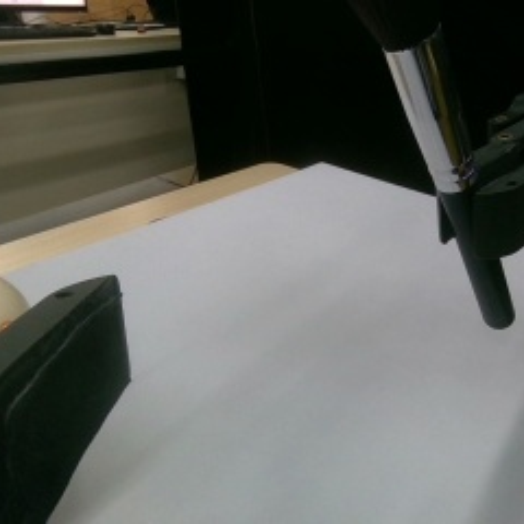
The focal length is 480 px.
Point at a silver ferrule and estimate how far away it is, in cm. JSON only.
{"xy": [420, 68], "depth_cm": 11.1}
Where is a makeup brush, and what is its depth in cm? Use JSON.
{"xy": [437, 121], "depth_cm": 12.0}
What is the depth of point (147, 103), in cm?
169.7
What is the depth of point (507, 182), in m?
0.14
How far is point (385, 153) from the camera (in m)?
1.20
